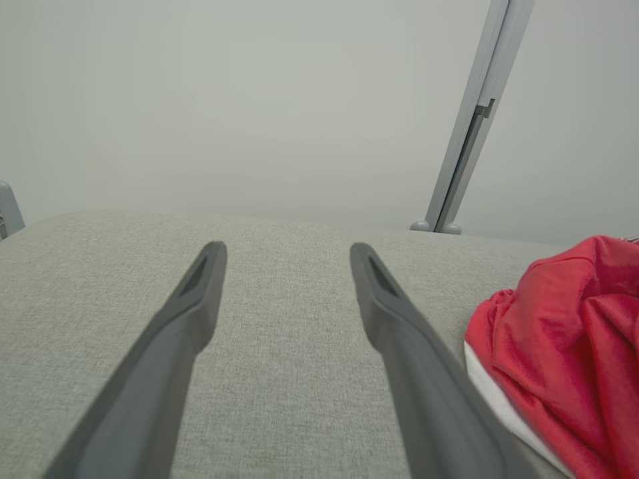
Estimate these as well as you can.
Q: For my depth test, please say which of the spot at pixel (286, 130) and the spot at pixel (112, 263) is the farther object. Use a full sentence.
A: Comparing how far the spot at pixel (286, 130) and the spot at pixel (112, 263) are from the camera, the farther is the spot at pixel (286, 130).
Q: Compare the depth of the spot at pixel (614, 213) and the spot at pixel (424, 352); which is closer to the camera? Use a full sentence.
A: Of the spot at pixel (614, 213) and the spot at pixel (424, 352), the one in front from the camera's view is the spot at pixel (424, 352).
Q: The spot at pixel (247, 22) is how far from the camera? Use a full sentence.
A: The camera sees the spot at pixel (247, 22) at a depth of 52.9 centimetres.
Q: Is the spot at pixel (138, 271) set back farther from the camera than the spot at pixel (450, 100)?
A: no
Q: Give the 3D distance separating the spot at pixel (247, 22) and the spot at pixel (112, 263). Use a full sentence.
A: The Euclidean distance from the spot at pixel (247, 22) to the spot at pixel (112, 263) measures 46.0 centimetres.
